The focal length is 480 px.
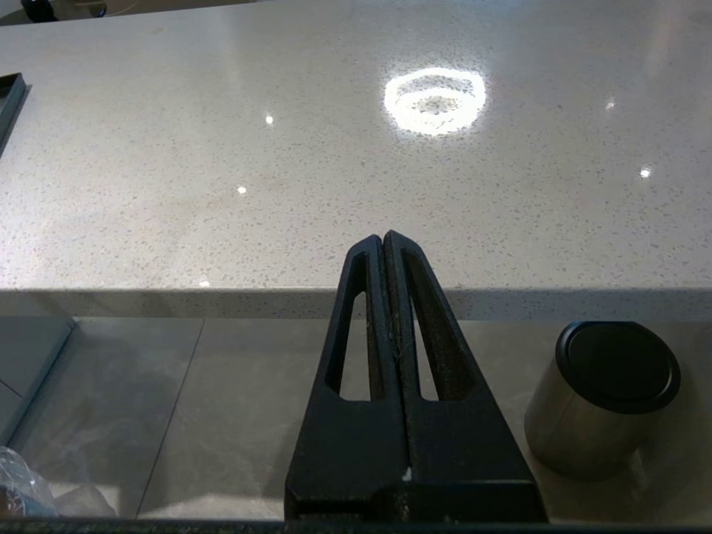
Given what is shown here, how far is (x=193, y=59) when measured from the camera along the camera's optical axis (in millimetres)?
631

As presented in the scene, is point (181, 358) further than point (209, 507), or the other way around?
point (181, 358)

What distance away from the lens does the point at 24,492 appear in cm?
79.7

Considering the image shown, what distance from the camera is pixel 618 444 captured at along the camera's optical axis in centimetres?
87.3

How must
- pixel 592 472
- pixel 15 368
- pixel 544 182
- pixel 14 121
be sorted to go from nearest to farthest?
1. pixel 544 182
2. pixel 14 121
3. pixel 592 472
4. pixel 15 368

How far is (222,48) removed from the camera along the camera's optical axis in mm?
643

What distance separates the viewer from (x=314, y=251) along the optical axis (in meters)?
0.364

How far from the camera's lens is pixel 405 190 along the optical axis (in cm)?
40.2

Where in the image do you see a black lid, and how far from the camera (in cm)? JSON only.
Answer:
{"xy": [604, 400], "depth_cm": 79.6}

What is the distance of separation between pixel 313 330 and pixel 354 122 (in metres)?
0.881

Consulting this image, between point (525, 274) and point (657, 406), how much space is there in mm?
638

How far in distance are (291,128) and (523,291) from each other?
28.8 cm

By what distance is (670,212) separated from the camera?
35.7 cm

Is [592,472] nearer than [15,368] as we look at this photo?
Yes

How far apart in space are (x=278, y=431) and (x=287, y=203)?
841mm

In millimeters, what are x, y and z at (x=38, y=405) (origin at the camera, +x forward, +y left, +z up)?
(1216, 822, -359)

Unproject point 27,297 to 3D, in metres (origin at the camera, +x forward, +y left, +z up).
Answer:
(0.377, 0.264, -0.025)

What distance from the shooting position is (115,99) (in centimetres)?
57.8
